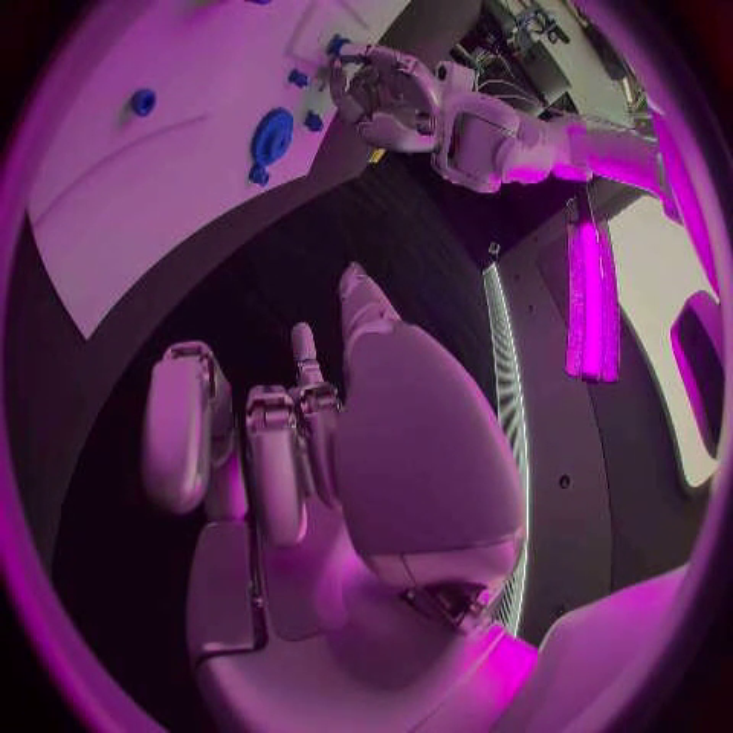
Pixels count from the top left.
Give the depth of the surface at <494, 237> relative to the camera.

199.5 cm

Give the depth of the surface at <206, 203> relative to the camera.

16.0 cm

Give the depth of the surface at <194, 272> relative to the camera.

22.0 cm

Give the depth of the surface at <231, 234> relative to the camera.

25.3 cm

Give the depth of the surface at <205, 176> relative to the camera.

13.3 cm

Give the depth of the surface at <243, 171> relative to the camera.

17.8 cm

What's the distance to the surface at <319, 156> from the camera position?

32.0 cm

